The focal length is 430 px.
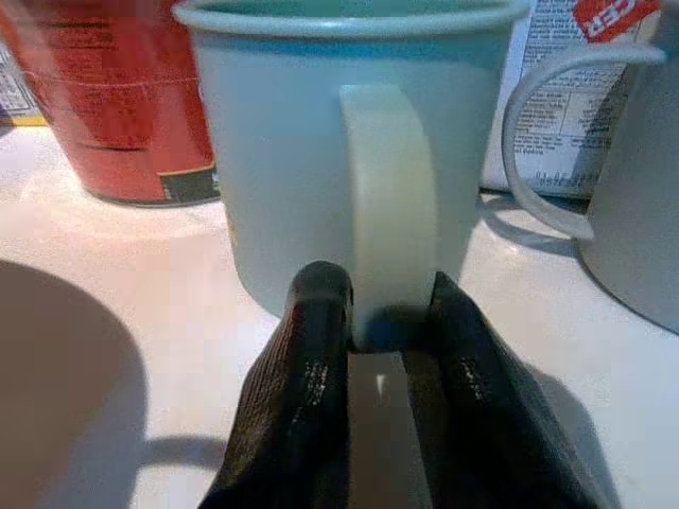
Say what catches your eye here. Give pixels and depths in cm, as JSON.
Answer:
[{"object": "pale green mug", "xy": [350, 159], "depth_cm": 7.4}]

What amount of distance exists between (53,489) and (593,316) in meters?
0.15

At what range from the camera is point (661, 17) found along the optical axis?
0.11 meters

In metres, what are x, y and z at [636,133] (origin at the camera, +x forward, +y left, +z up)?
(0.118, -0.082, 0.033)

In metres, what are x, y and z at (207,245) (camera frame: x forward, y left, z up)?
(0.163, 0.051, 0.002)

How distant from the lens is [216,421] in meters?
0.10

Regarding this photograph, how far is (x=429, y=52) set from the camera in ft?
0.27

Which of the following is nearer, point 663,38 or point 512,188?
point 663,38

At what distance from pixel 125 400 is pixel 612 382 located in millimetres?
126

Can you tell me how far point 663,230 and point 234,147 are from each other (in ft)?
0.38

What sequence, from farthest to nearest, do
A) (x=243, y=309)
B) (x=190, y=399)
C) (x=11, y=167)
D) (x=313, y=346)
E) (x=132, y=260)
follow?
(x=11, y=167)
(x=132, y=260)
(x=243, y=309)
(x=190, y=399)
(x=313, y=346)

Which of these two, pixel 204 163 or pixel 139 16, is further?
pixel 204 163

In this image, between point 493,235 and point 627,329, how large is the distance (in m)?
0.06

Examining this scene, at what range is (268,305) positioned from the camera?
130mm

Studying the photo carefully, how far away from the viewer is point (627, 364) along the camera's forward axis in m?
0.12

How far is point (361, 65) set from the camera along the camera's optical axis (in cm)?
8.0

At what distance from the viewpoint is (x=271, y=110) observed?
0.284 feet

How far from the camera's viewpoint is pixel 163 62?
5.81 inches
